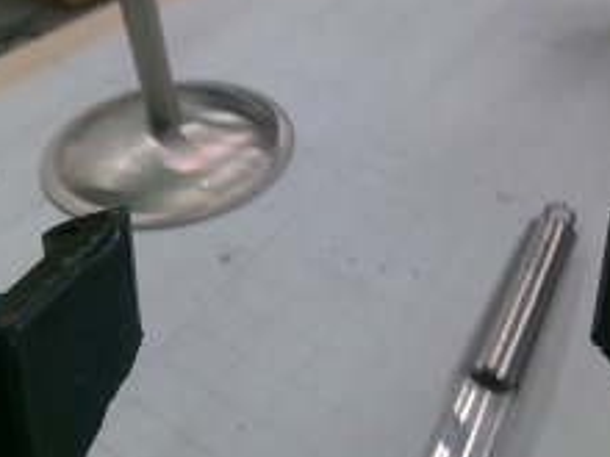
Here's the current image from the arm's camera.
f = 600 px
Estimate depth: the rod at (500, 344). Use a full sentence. The distance between the lens and the rod at (500, 344) is 0.242 m.
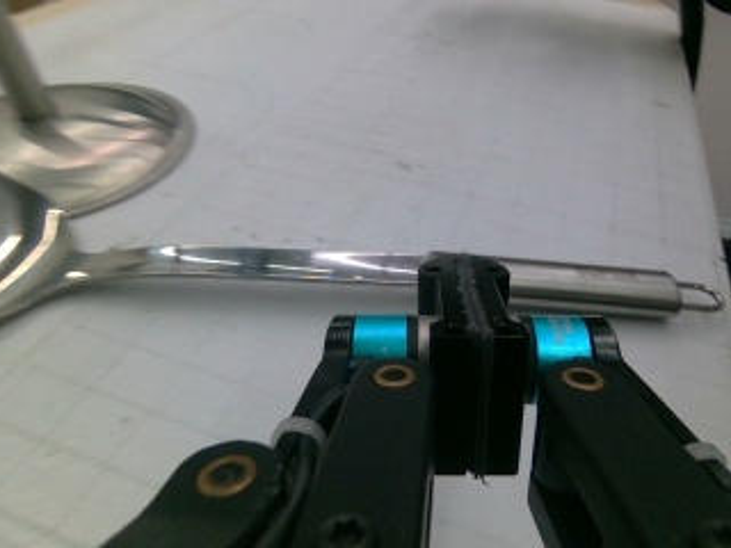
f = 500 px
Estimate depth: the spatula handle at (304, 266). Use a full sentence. The distance between the lens and the spatula handle at (304, 266) is 0.200 m.
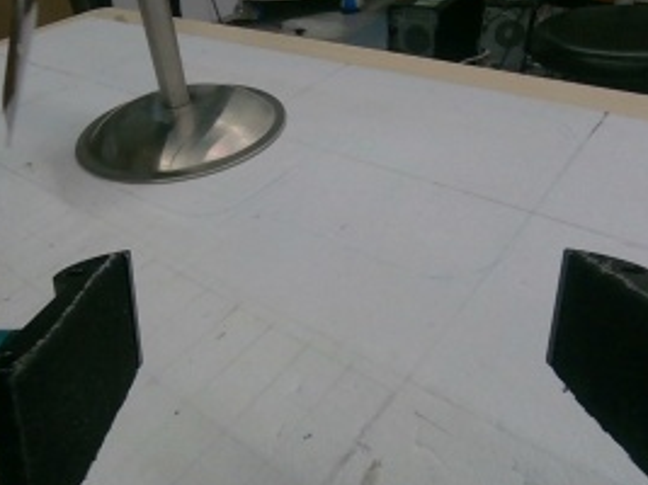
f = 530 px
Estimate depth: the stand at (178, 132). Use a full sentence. The distance between the lens and the stand at (178, 132) is 0.342 m.
